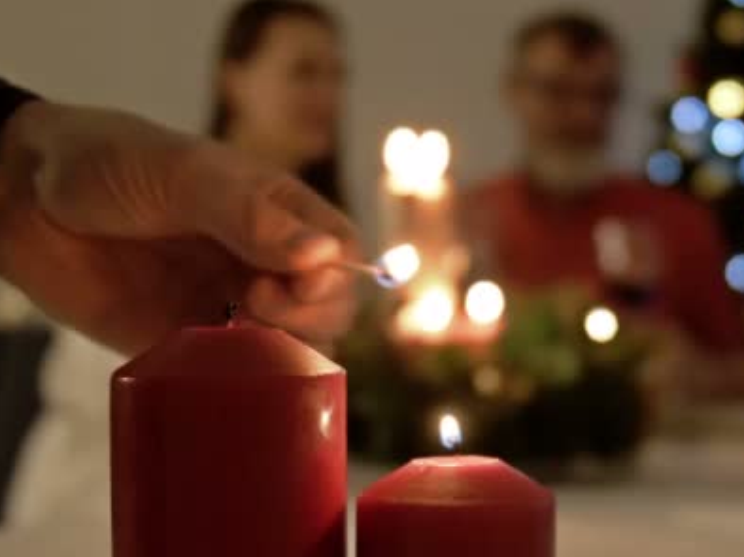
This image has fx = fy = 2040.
Checking the woman with dark hair located at <284, 87> against the man wearing glasses located at <593, 199>, the one with less depth is the woman with dark hair.
